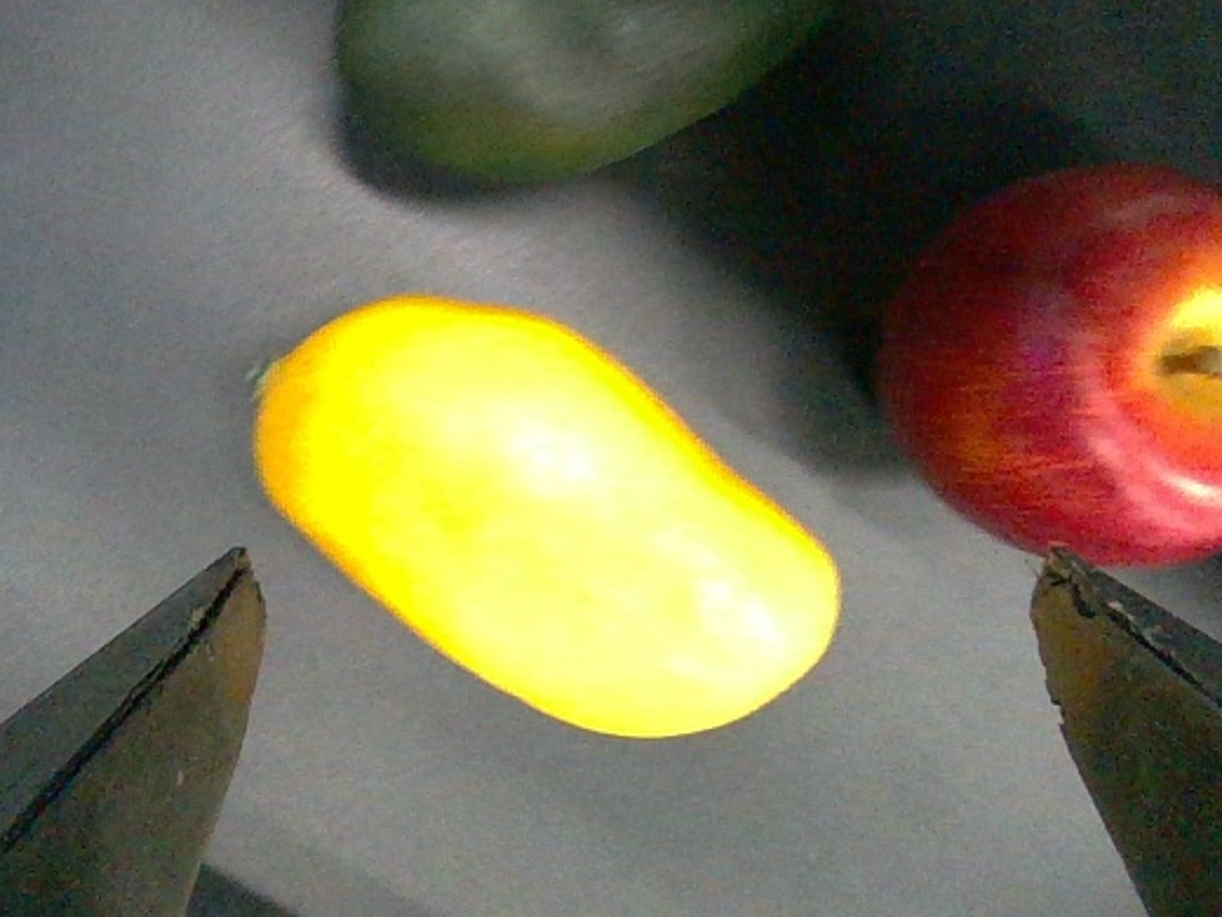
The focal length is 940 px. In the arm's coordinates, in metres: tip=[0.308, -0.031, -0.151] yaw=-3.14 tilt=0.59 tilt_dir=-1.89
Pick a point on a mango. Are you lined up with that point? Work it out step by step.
Mango: at (541, 506)
Spot straight below the gripper: (525, 505)
Gap right in the picture ≈ 0.003 m
Gap up in the picture ≈ 0.000 m
Picture right, in the arm's axes = (cos(yaw), sin(yaw)) = (cos(-3.14), sin(-3.14)) = (-1.000, -0.002)
Picture up, in the arm's axes = (-sin(yaw), cos(yaw)) = (0.002, -1.000)
Move = gap right * picture right + gap up * picture up = 0.003 * (-1.000, -0.002) + 0.000 * (0.002, -1.000) = (-0.003, 0.000) m
Goal = tip + move = (0.308, -0.031) + (-0.003, 0.000) = (0.305, -0.031) m
Length of the move = sqrt((-0.003)^2 + 0.000^2) = 0.003 m
Lined up (within 0.02 m)? 0.003 < 0.02, so yes
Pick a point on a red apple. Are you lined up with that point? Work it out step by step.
Red apple: at (1105, 365)
Spot straight below the gripper: (525, 505)
Gap right in the picture ≈ 0.094 m
Gap up in the picture ≈ 0.026 m
Picture right, in the arm's axes = (cos(yaw), sin(yaw)) = (cos(-3.14), sin(-3.14)) = (-1.000, -0.002)
Picture up, in the arm's axes = (-sin(yaw), cos(yaw)) = (0.002, -1.000)
Move = gap right * picture right + gap up * picture up = 0.094 * (-1.000, -0.002) + 0.026 * (0.002, -1.000) = (-0.094, -0.026) m
Goal = tip + move = (0.308, -0.031) + (-0.094, -0.026) = (0.214, -0.057) m
Length of the move = sqrt((-0.094)^2 + (-0.026)^2) = 0.098 m
Lined up (within 0.02 m)? 0.098 >= 0.02, so no
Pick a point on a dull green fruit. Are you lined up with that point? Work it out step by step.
Dull green fruit: at (588, 1)
Spot straight below the gripper: (525, 505)
Gap right in the picture ≈ 0.005 m
Gap up in the picture ≈ 0.082 m
Picture right, in the arm's axes = (cos(yaw), sin(yaw)) = (cos(-3.14), sin(-3.14)) = (-1.000, -0.002)
Picture up, in the arm's axes = (-sin(yaw), cos(yaw)) = (0.002, -1.000)
Move = gap right * picture right + gap up * picture up = 0.005 * (-1.000, -0.002) + 0.082 * (0.002, -1.000) = (-0.005, -0.082) m
Goal = tip + move = (0.308, -0.031) + (-0.005, -0.082) = (0.303, -0.113) m
Length of the move = sqrt((-0.005)^2 + (-0.082)^2) = 0.082 m
Lined up (within 0.02 m)? 0.082 >= 0.02, so no
